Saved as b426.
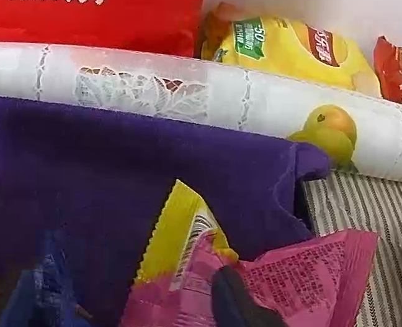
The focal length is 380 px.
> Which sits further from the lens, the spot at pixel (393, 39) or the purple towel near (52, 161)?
the spot at pixel (393, 39)
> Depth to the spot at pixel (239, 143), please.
approximately 0.224 m
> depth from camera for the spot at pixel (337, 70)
approximately 0.307 m
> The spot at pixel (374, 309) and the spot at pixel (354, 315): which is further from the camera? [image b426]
the spot at pixel (374, 309)
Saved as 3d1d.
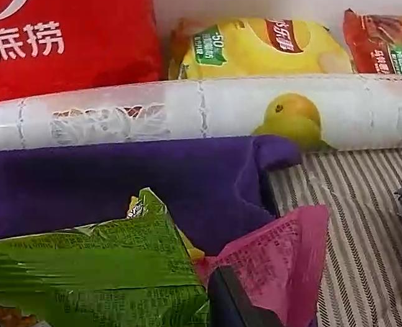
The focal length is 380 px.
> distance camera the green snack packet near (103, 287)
approximately 0.084 m
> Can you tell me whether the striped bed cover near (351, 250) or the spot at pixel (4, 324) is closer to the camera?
the spot at pixel (4, 324)
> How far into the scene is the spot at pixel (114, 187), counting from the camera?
approximately 0.245 m
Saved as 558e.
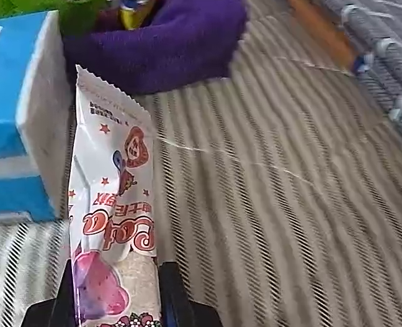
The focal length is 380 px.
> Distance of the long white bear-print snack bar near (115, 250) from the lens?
approximately 0.098 m
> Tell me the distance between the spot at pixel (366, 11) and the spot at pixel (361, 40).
approximately 0.024 m
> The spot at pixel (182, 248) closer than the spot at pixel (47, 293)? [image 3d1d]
no
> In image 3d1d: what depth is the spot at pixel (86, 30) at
approximately 0.252 m
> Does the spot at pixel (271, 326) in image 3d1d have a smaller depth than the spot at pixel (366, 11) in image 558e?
yes
